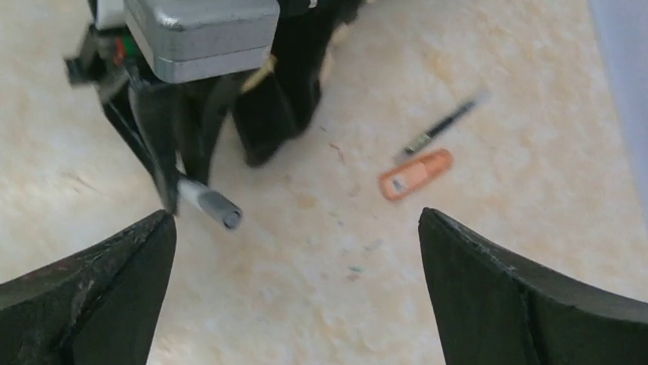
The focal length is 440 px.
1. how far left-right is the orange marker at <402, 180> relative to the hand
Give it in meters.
0.092 m to the right.
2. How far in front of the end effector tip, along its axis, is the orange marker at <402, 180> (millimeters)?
172 mm.
